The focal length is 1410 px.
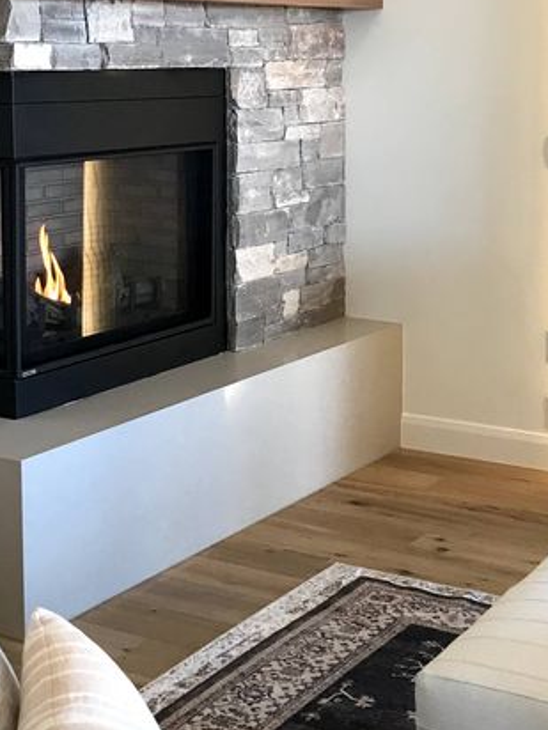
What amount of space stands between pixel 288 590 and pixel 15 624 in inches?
26.1

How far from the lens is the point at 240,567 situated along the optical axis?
12.1ft

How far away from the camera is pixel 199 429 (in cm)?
376

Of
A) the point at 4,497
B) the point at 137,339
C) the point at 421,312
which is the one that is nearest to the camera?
the point at 4,497

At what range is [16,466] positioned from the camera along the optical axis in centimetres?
317

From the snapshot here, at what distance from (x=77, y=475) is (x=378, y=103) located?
1.83 meters

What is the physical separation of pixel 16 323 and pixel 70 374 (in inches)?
9.1

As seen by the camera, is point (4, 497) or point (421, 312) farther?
point (421, 312)

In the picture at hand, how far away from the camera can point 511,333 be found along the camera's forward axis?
443cm

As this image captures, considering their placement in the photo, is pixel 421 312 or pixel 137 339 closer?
pixel 137 339

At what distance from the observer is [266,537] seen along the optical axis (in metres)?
3.89

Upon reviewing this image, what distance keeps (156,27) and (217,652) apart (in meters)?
1.63

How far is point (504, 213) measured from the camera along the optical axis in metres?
4.37

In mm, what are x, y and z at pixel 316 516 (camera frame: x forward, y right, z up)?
(4066, 121, -424)

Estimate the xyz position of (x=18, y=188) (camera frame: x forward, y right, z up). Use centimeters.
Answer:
(342, -62, 43)

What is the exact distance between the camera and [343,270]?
4.74 metres

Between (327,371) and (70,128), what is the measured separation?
1.20 meters

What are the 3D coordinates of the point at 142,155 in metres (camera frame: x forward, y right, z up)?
(3.82, -0.36, 0.57)

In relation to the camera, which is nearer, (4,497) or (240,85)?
(4,497)

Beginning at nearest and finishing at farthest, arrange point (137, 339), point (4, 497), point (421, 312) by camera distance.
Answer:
1. point (4, 497)
2. point (137, 339)
3. point (421, 312)

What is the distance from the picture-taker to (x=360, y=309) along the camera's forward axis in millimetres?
4744

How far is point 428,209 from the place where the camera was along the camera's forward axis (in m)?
4.53

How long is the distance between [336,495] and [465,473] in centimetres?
45
